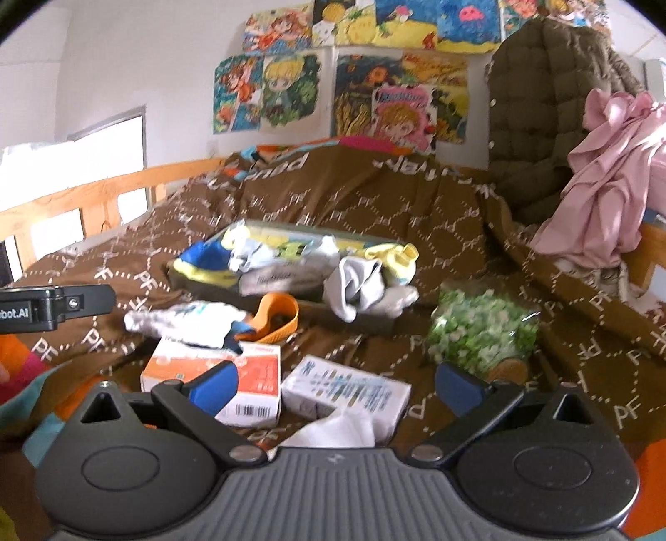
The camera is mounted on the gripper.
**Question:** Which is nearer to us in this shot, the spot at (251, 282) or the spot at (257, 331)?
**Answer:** the spot at (257, 331)

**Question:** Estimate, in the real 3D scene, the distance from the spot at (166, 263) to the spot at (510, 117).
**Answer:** about 90.8 cm

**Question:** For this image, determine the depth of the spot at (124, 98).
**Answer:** about 119.7 cm

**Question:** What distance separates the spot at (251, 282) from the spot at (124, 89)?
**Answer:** about 177.3 cm

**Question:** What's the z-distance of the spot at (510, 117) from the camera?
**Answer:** about 66.8 cm

